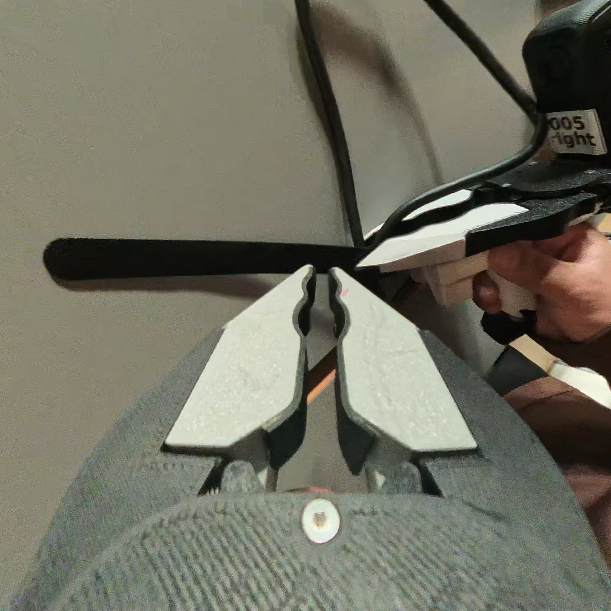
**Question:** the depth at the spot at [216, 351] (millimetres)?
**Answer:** about 89 millimetres

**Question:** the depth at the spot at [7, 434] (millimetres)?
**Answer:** about 143 millimetres

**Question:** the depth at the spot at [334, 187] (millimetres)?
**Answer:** about 203 millimetres

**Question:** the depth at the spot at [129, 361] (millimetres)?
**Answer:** about 162 millimetres

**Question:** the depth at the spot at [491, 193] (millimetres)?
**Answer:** about 205 millimetres

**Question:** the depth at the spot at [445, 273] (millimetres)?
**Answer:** about 192 millimetres

